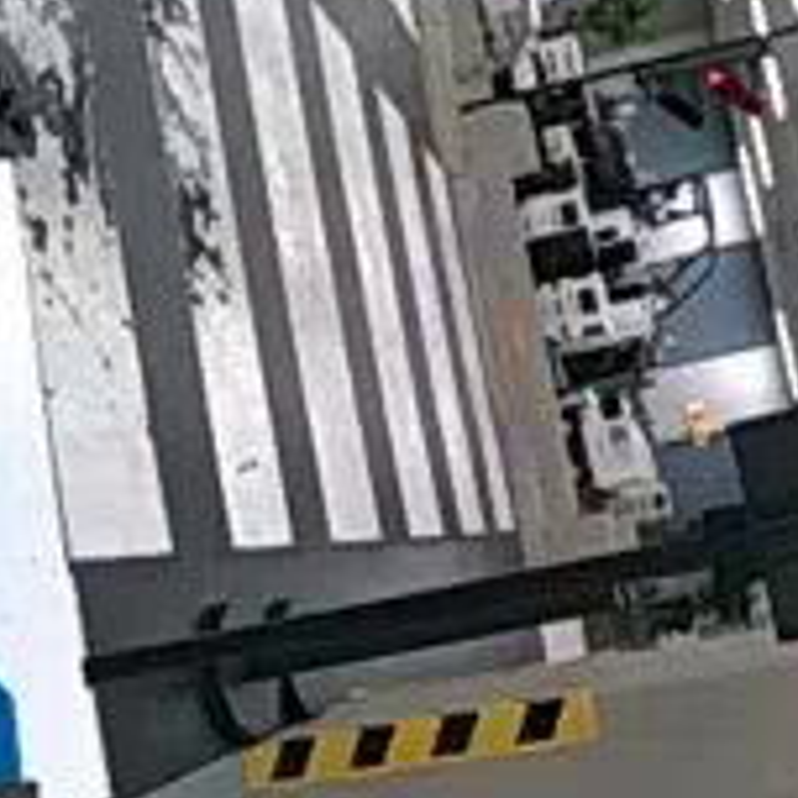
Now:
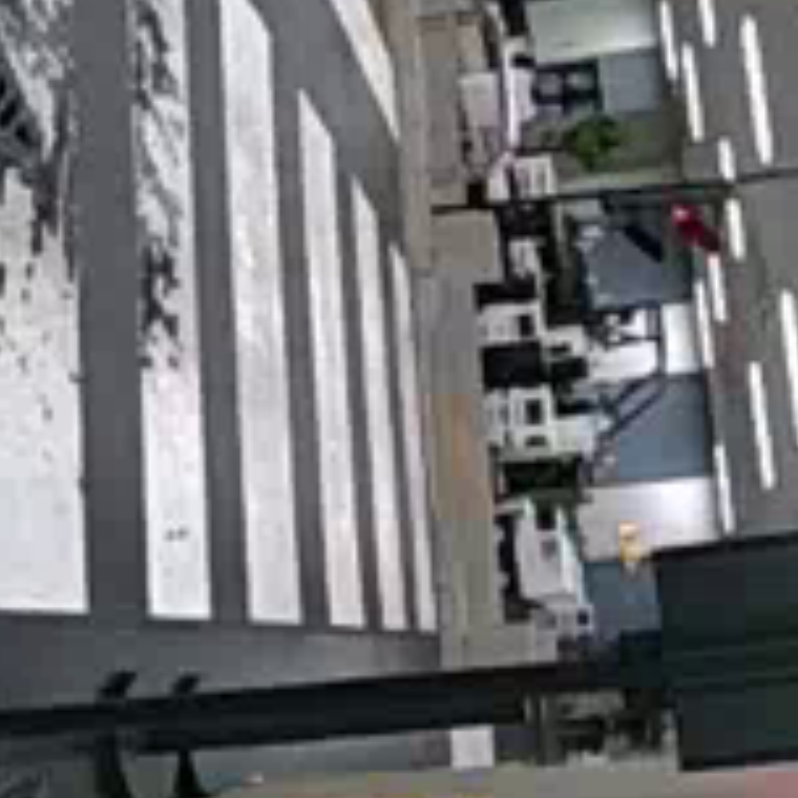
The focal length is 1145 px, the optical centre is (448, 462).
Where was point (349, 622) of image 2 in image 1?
[428, 532]
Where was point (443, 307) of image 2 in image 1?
[483, 206]
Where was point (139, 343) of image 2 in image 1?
[186, 282]
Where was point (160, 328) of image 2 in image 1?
[204, 263]
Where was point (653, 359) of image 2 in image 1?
[702, 233]
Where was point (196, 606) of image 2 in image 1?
[278, 533]
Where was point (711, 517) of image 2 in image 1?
[778, 386]
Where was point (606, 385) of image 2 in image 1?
[657, 266]
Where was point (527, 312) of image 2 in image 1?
[569, 200]
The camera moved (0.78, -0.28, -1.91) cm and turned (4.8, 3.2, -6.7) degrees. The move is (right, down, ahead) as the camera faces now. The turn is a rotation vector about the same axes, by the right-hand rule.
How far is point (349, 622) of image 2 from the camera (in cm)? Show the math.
Match in image 1: (428, 532)
Lens distortion: small
With the camera's turn undone = (428, 532) rotated by (-4.8, -3.2, 6.7) degrees = (350, 623)
Disparity in x = 350 − 349 = 1 px, too small to triangulate
Depth ≈ 464.4 cm
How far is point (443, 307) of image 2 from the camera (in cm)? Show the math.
Match in image 1: (483, 206)
Lens distortion: small
With the camera's turn undone = (483, 206) rotated by (-4.8, -3.2, 6.7) degrees = (443, 307)
Disparity in x = 443 − 443 = 0 px, too small to triangulate
Depth ≈ 777.0 cm
